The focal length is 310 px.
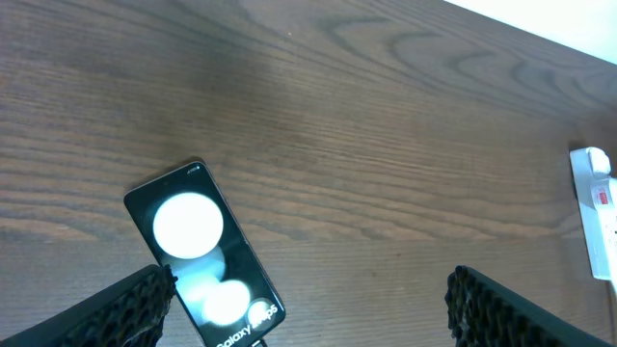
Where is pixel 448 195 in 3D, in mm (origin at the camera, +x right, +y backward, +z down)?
(174, -395, 27)

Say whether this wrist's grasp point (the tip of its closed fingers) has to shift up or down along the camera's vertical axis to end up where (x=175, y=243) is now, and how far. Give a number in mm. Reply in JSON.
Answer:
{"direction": "down", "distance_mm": 24}

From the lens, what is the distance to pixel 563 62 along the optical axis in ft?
1.86

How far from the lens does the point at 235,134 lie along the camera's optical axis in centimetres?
30.4

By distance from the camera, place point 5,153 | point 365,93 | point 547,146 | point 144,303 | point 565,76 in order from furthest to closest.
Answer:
point 565,76 > point 547,146 > point 365,93 > point 5,153 > point 144,303

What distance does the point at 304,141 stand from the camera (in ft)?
1.08

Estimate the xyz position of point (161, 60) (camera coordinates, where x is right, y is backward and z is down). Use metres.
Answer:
(-0.139, -0.290, -0.106)

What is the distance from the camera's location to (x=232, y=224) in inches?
11.01

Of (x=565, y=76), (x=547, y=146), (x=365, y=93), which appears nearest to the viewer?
(x=365, y=93)

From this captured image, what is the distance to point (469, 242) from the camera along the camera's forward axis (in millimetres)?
393

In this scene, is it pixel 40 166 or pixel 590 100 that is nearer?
pixel 40 166

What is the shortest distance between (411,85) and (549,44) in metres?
0.36

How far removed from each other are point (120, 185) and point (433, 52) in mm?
416

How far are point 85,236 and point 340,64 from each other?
0.998 feet

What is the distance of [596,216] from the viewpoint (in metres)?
0.48

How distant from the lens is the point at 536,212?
456 mm

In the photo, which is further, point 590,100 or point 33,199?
point 590,100

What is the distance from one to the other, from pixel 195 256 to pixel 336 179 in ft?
0.52

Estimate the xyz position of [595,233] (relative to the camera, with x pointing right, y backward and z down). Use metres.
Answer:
(0.437, -0.477, 0.092)

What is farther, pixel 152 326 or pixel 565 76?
pixel 565 76

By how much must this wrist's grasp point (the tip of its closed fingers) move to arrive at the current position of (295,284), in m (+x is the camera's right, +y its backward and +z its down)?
(-0.014, -0.202, 0.072)

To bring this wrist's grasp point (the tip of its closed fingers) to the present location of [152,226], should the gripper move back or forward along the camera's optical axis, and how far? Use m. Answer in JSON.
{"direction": "forward", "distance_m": 0.159}

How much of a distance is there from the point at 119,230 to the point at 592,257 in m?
0.64

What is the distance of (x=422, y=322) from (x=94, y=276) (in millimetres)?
320

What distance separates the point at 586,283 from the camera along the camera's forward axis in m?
0.47

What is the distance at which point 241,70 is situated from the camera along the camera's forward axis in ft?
1.05

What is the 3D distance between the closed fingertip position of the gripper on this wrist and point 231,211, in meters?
0.20
